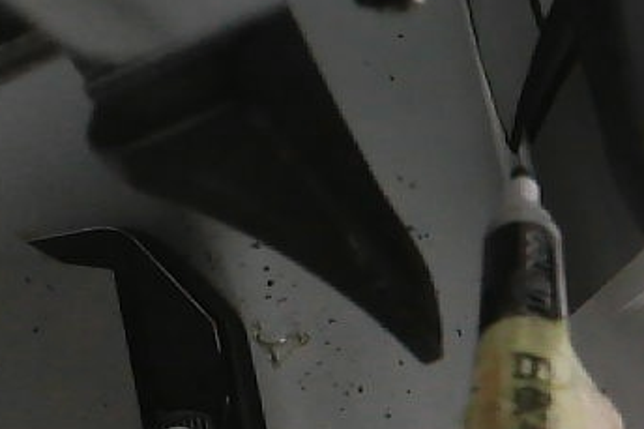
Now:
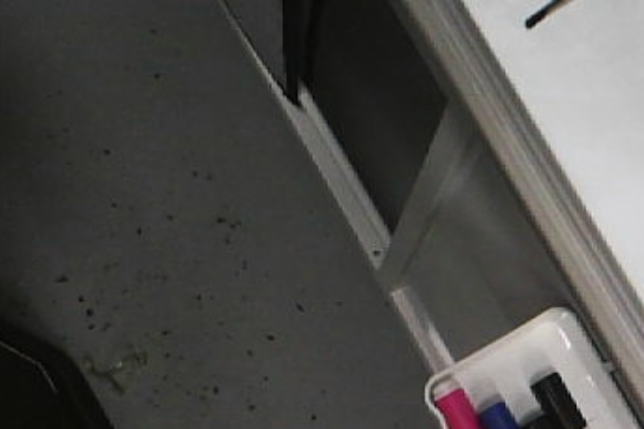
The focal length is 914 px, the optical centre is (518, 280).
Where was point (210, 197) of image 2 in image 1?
[408, 204]
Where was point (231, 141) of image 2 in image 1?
[442, 156]
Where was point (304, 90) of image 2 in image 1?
[524, 143]
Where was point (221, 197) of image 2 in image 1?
[418, 207]
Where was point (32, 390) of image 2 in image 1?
[200, 346]
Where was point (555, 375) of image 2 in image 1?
out of view
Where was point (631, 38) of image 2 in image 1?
out of view
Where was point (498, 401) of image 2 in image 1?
out of view
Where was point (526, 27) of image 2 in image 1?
out of view
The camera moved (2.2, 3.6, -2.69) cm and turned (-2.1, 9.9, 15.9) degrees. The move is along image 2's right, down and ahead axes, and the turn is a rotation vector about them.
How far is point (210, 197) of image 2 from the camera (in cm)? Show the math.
Same point in image 1: (408, 204)
Lens distortion: small
Corrected for the turn = (408, 204) rotated by (2.1, -9.9, -15.9) degrees = (222, 224)
Shift in y = 224 - 197 = 27 px
Pixels from centre = 224 - 280 = -56 px
Depth = (focal length * move down - pixels from centre * move ahead) / shift = (914 * 3.6 - (-56) * (-2.69)) / 27 = (3290.4 - 150.64) / 27 = 3139.76 / 27 = 116.3 cm
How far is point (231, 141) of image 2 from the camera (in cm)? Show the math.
Same point in image 1: (442, 156)
Lens distortion: small
Corrected for the turn = (442, 156) rotated by (2.1, -9.9, -15.9) degrees = (243, 166)
Shift in y = 166 - 141 = 25 px
Pixels from centre = 166 - 280 = -114 px
Depth = (focal length * move down - pixels from centre * move ahead) / shift = (914 * 3.6 - (-114) * (-2.69)) / 25 = (3290.4 - 306.66) / 25 = 2983.74 / 25 = 119.3 cm
